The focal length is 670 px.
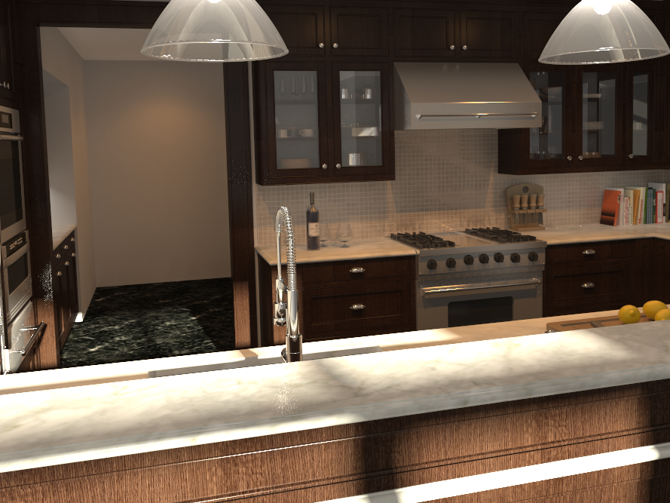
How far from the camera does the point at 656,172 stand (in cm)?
535

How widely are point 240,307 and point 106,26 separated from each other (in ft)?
6.73

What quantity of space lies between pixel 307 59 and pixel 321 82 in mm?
174

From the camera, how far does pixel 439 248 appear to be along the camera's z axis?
423 cm

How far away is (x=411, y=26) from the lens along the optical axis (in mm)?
4339

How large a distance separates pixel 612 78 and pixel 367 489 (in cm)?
432

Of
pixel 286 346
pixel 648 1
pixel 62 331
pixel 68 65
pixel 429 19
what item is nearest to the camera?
pixel 286 346

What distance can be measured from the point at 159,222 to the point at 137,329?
7.04 feet

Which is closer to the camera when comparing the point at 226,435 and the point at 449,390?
the point at 226,435

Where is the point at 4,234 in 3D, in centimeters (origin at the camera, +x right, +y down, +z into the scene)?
(-170, -9, 344)

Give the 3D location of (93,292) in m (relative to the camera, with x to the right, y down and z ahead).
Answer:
(-2.65, 0.44, 7.37)

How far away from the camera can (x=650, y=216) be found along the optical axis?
5.19m

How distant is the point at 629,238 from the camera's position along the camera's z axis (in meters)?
4.64

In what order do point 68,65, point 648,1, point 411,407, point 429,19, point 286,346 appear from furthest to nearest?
1. point 68,65
2. point 648,1
3. point 429,19
4. point 286,346
5. point 411,407

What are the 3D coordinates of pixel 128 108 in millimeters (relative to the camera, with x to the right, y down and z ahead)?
(-2372, -1635, 7547)

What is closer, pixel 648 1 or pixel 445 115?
pixel 445 115

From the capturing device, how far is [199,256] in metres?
8.02

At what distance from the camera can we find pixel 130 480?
1251mm

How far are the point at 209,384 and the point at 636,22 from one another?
1301 mm

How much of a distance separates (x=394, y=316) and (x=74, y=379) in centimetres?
251

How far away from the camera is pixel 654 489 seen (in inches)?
61.9

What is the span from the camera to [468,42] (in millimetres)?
4464

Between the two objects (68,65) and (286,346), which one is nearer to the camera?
(286,346)
